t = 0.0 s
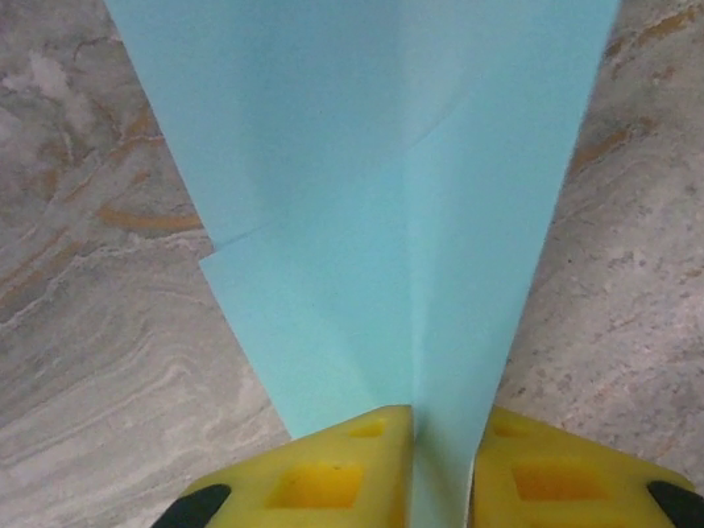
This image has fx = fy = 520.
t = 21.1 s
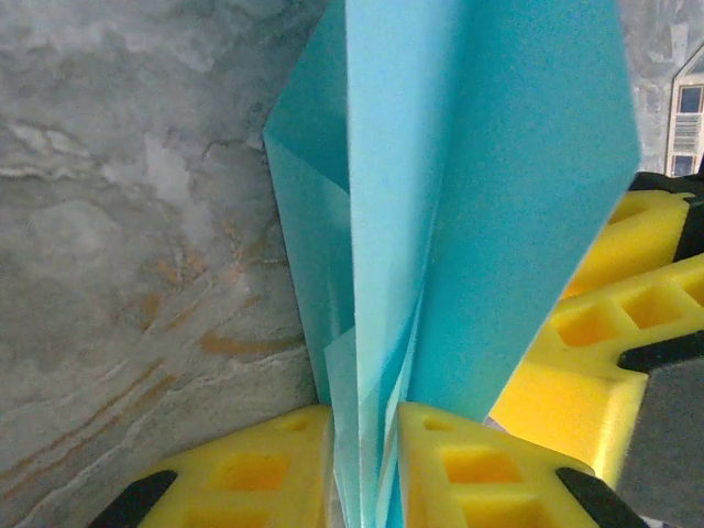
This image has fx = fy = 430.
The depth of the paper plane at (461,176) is 7.5 cm.
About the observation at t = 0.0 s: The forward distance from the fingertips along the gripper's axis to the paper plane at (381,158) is 2.6 cm.
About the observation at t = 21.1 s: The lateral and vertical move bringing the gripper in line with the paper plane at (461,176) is 1.7 cm to the right and 5.3 cm up.
